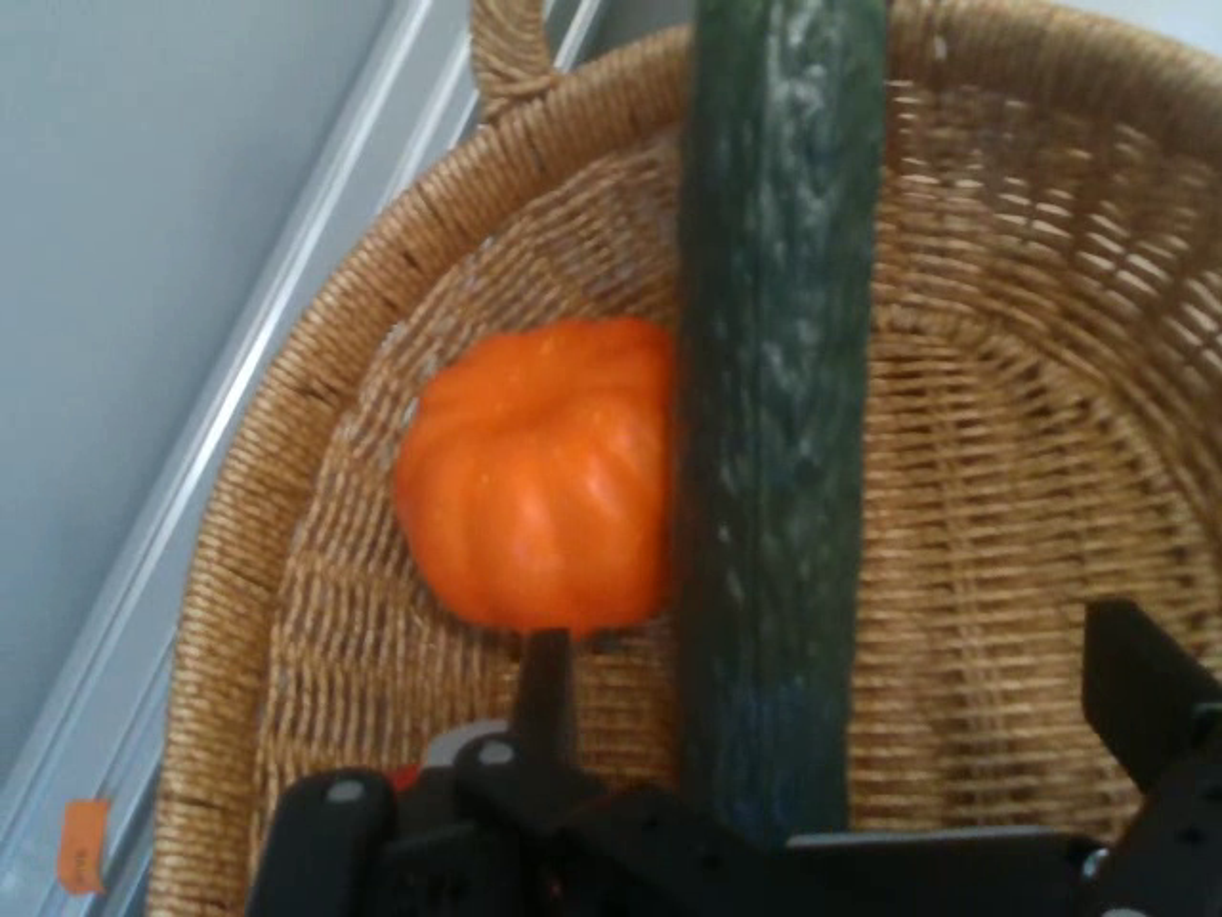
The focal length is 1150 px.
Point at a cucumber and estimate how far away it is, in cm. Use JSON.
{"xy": [772, 440], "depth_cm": 21.1}
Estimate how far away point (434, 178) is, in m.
0.273
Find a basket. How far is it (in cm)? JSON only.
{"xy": [1014, 480], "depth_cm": 26.5}
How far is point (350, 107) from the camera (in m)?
0.472
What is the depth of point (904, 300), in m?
0.285
